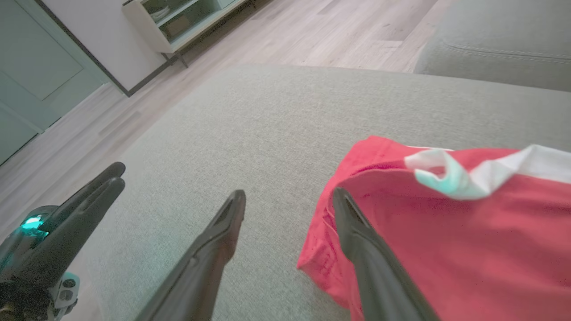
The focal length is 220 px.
The garment at (x=446, y=232) or the cabinet at (x=187, y=18): which one is nearer the camera?
The garment
What's the range from the camera to pixel (x=297, y=190), in inches? A rough figure will do.
9 inches
Figure out whether pixel (x=338, y=18) or pixel (x=51, y=164) is nearer the camera.
Pixel (x=338, y=18)
